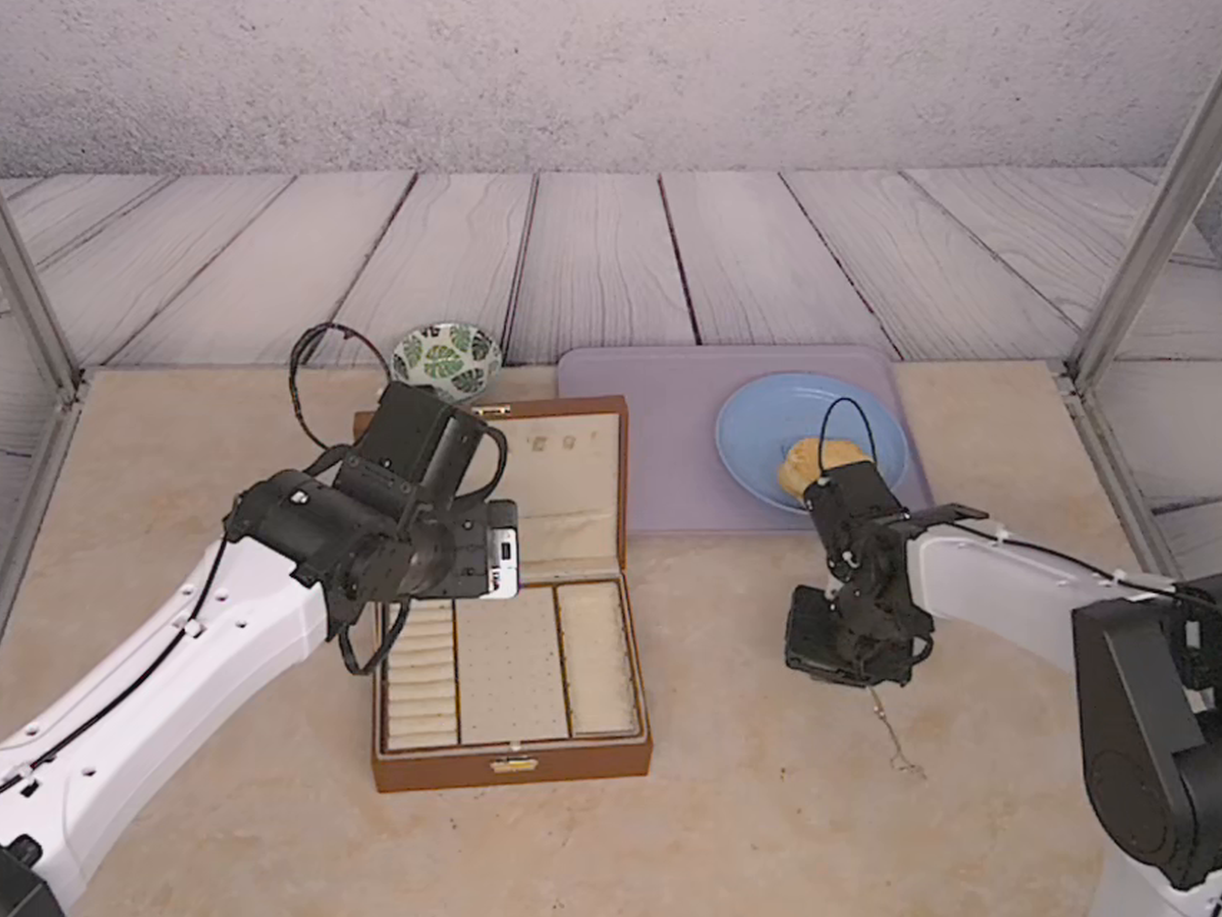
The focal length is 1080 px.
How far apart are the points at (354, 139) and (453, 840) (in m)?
0.652
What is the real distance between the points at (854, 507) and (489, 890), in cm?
41.8
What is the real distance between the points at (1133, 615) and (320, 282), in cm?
87.0
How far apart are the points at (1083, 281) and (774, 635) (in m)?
0.547
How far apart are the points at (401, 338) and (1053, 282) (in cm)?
71.8
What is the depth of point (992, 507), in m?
1.110
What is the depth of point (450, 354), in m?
1.220
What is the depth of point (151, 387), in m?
1.250
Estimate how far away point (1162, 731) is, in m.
0.514
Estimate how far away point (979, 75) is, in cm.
100.5
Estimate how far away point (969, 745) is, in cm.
93.9
